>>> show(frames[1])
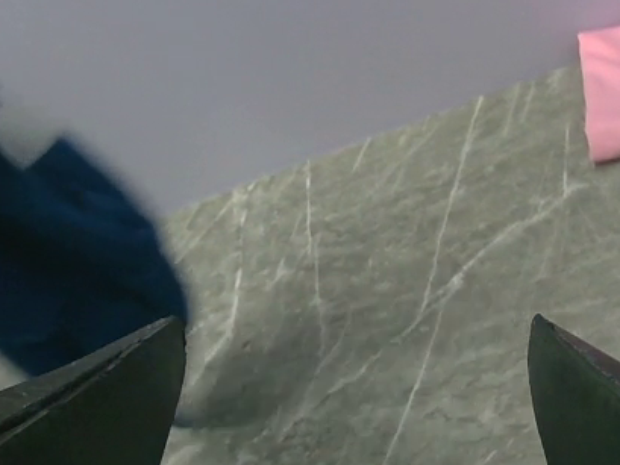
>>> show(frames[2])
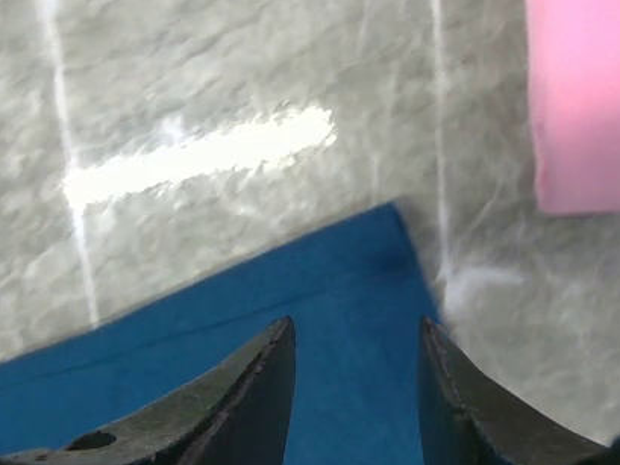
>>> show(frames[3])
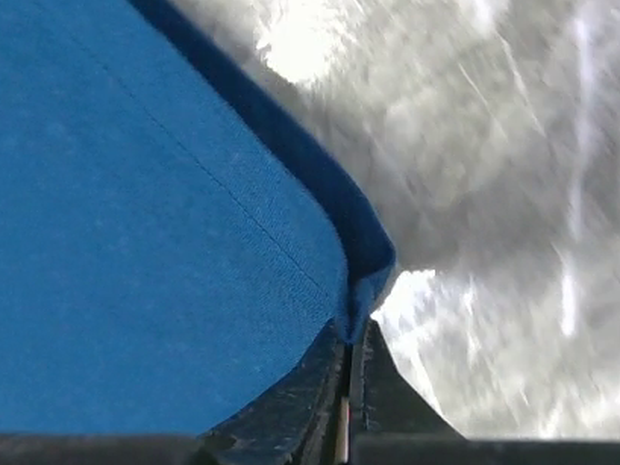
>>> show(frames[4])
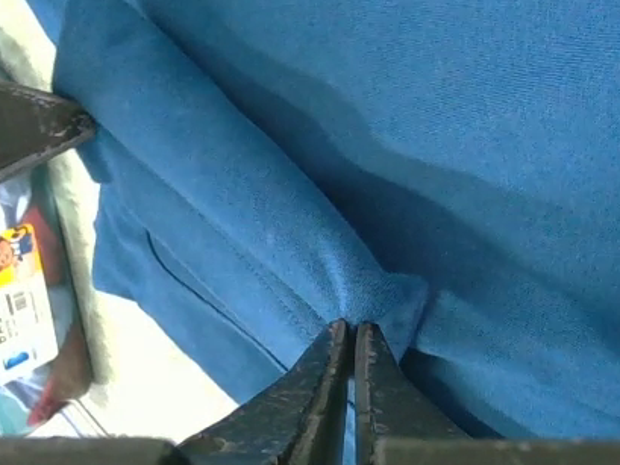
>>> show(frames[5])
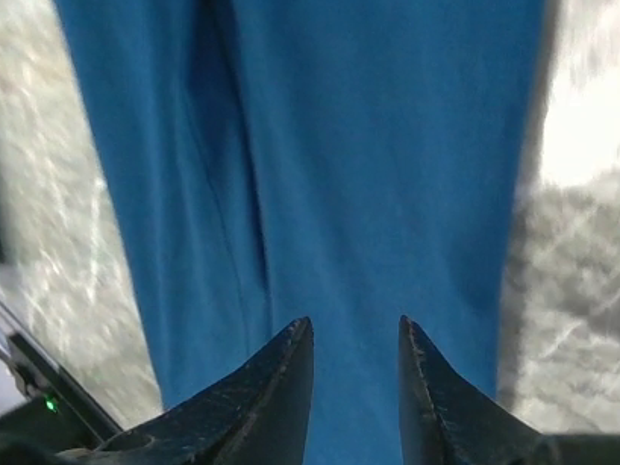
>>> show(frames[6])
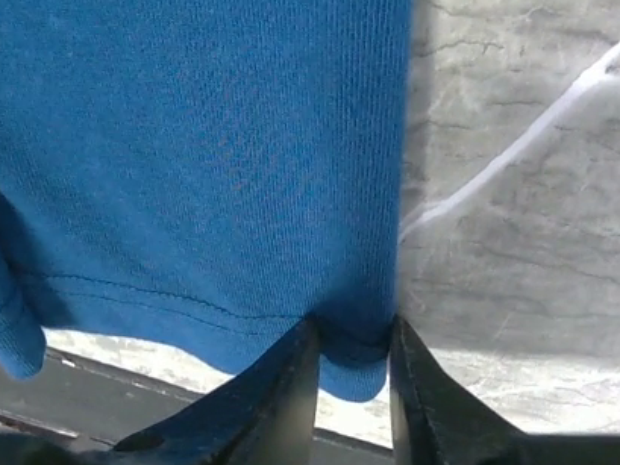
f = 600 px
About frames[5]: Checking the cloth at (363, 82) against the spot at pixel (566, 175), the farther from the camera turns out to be the cloth at (363, 82).
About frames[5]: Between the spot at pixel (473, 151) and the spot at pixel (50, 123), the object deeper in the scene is the spot at pixel (50, 123).
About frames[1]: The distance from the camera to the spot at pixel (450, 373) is 47.6 cm.
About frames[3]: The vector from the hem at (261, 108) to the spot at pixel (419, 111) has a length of 4.0 cm.
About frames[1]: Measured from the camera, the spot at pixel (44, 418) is 9.2 cm away.
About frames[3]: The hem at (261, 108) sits 15.5 cm from the camera.
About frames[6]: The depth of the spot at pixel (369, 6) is 8.3 cm.
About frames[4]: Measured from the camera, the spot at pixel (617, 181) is 12.7 cm away.
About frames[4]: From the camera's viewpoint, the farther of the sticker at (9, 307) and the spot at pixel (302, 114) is the sticker at (9, 307).
